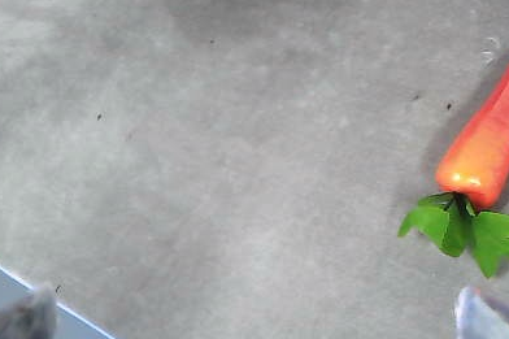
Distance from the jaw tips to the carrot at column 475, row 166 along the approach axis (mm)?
219
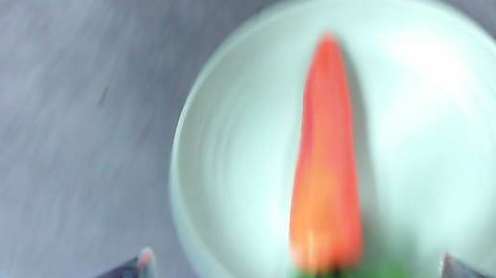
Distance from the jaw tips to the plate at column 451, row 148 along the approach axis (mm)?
115
